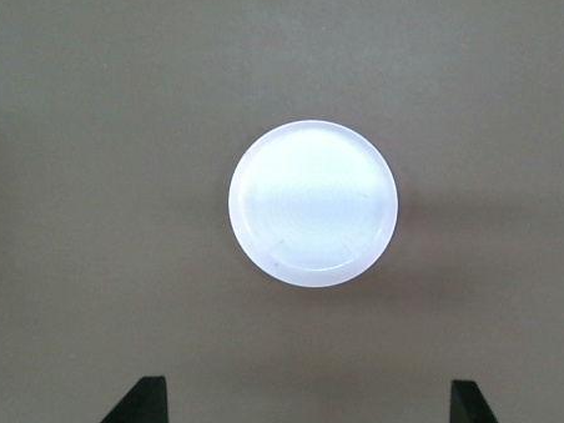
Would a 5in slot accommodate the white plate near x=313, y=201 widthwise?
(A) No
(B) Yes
A

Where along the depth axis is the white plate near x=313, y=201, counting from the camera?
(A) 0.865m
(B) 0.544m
B

